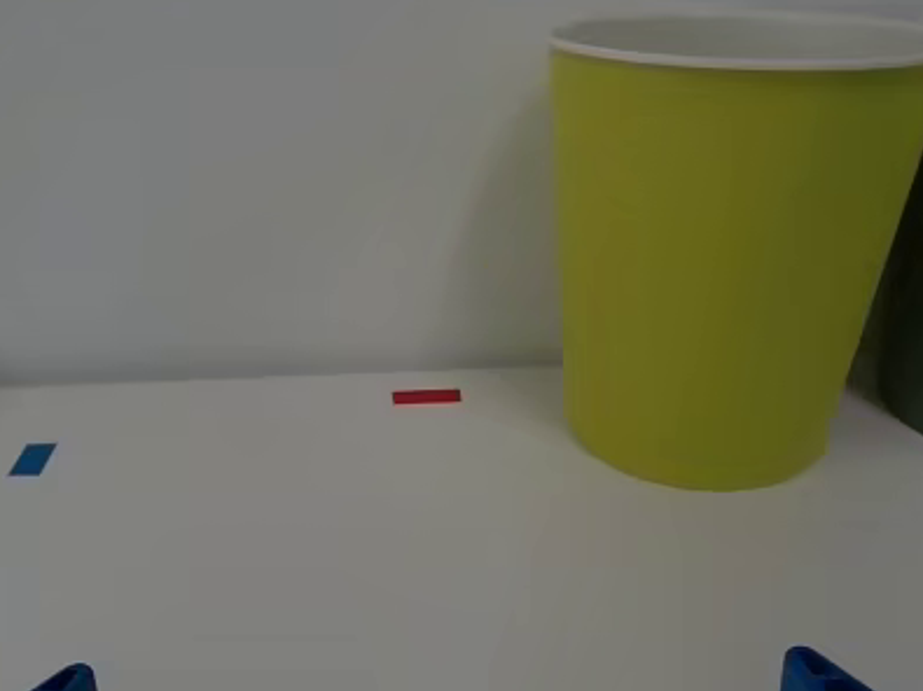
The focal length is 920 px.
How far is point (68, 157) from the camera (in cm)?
57.1
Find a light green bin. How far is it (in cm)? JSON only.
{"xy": [734, 257], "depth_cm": 42.6}
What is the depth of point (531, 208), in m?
0.603
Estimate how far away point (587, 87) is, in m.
0.422
